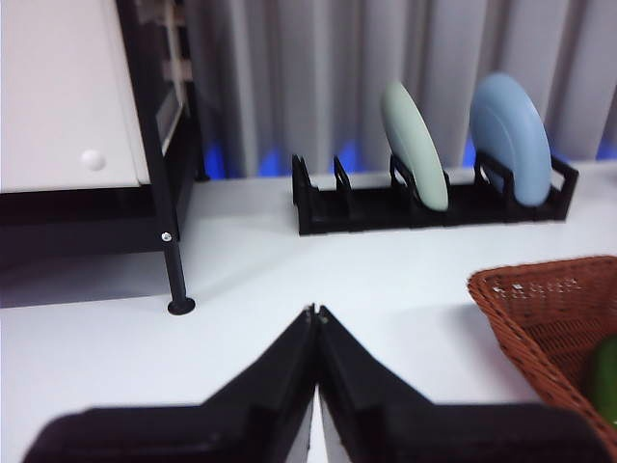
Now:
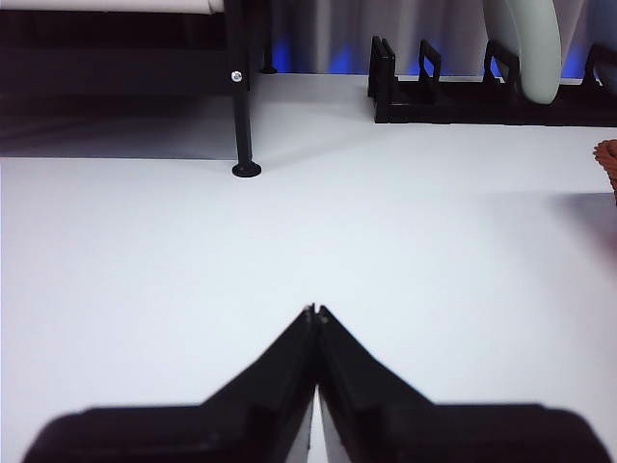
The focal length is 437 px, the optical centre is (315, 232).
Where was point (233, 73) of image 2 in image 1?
[163, 234]
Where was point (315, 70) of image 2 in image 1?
[246, 173]
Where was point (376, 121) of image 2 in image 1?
[300, 233]
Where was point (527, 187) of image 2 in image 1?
[426, 301]
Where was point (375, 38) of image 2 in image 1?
[294, 157]
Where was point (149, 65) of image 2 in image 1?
[84, 236]
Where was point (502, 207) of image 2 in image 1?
[405, 326]
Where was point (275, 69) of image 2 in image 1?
[208, 177]
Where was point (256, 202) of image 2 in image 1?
[190, 342]
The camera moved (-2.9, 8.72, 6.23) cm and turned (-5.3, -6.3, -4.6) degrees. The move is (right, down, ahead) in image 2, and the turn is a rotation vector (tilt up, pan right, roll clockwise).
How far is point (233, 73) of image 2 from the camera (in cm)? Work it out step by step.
Match in image 1: (163, 234)
Lens distortion: small
Corrected for the turn = (163, 234) rotated by (5.3, 6.3, 4.6) degrees = (216, 184)
Disparity in y = 184 - 73 = 111 px
Pixels from centre = 184 - 232 = -48 px
Depth = (focal length * move down - pixels from centre * move ahead) / disparity = (437 * 8.72 - (-48) * 6.23) / 111 = (3810.64 - (-299.04)) / 111 = 4109.68 / 111 = 37.0 cm
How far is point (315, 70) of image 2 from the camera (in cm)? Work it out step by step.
Match in image 1: (246, 173)
Lens distortion: small
Corrected for the turn = (246, 173) rotated by (5.3, 6.3, 4.6) degrees = (300, 129)
Disparity in y = 129 - 70 = 59 px
Pixels from centre = 129 - 232 = -103 px
Depth = (focal length * move down - pixels from centre * move ahead) / disparity = (437 * 8.72 - (-103) * 6.23) / 59 = (3810.64 - (-641.69)) / 59 = 4452.33 / 59 = 75.5 cm
